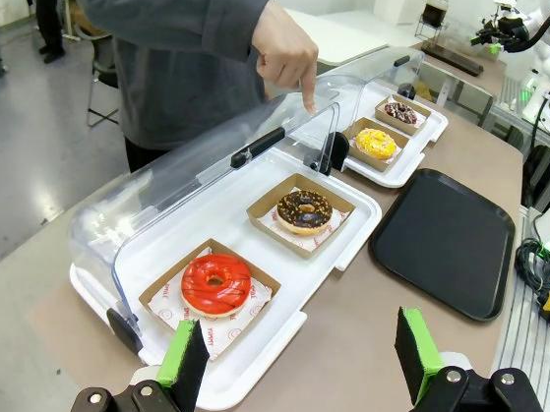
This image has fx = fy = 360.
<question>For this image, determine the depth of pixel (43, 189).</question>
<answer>The depth is 169 cm.</answer>
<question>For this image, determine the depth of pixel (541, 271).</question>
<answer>The depth is 75 cm.</answer>
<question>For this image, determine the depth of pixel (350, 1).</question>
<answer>The depth is 218 cm.</answer>
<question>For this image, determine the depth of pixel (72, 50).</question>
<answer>The depth is 316 cm.</answer>
